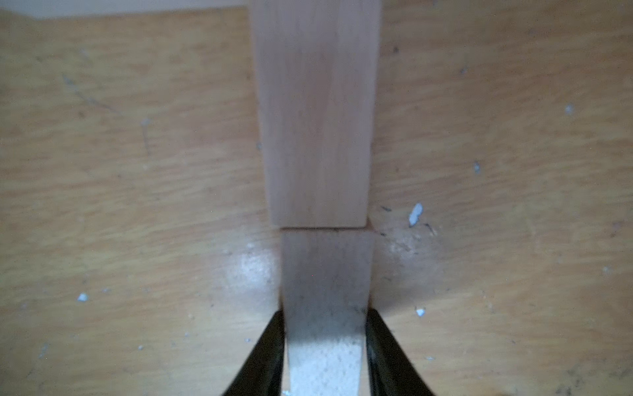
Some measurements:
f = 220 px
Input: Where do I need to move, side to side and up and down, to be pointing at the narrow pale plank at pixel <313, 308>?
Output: left 0.3cm / up 1.3cm
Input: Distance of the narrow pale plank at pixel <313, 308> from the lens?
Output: 8.6cm
